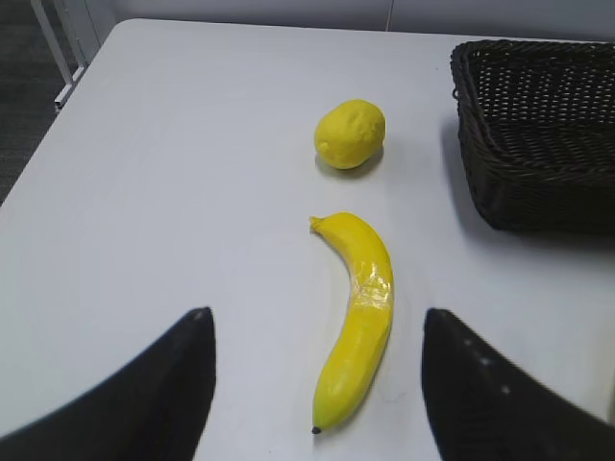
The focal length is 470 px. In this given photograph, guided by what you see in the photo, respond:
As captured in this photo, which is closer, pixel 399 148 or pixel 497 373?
pixel 497 373

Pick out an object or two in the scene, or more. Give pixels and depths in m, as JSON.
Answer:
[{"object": "table", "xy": [192, 174], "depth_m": 0.474}, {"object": "lemon", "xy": [349, 134], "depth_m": 0.439}]

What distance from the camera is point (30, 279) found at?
38.8cm

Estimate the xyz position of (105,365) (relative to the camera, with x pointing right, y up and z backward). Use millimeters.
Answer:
(-145, -108, -343)

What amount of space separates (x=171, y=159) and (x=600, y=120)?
0.454 metres

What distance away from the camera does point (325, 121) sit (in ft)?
1.480

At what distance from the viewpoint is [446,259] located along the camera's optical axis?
0.409 m

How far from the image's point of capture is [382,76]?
0.593 meters

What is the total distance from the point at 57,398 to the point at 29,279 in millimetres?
110

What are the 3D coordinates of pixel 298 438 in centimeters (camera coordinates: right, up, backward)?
(-0.6, -14.7, -31.3)

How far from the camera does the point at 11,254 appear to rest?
1.325 ft

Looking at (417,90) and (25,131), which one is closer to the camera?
(417,90)

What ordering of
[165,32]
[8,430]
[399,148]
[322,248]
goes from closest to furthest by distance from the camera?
[8,430] → [322,248] → [399,148] → [165,32]

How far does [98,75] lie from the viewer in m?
0.586

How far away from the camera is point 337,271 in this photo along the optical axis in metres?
0.399

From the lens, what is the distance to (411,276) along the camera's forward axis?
0.397 metres

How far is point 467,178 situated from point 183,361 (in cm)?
42.3
